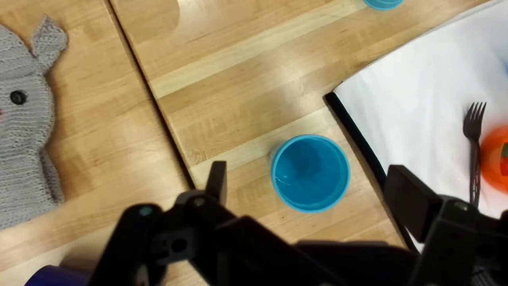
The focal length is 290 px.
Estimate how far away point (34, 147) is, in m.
0.36
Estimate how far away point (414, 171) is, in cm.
41.7
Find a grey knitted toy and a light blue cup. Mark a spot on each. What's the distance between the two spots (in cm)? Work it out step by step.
Grey knitted toy: pixel (30, 191), depth ≈ 35.6 cm
Light blue cup: pixel (311, 175), depth ≈ 38.6 cm
Difference across the image ≈ 35.0 cm
Depth difference = 38.6 − 35.6 = 3.0 cm
Straight-line distance = √(difference across the image² + depth difference²) = √(35.0² + 3.0²) = 35.1 cm
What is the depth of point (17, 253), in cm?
39.5
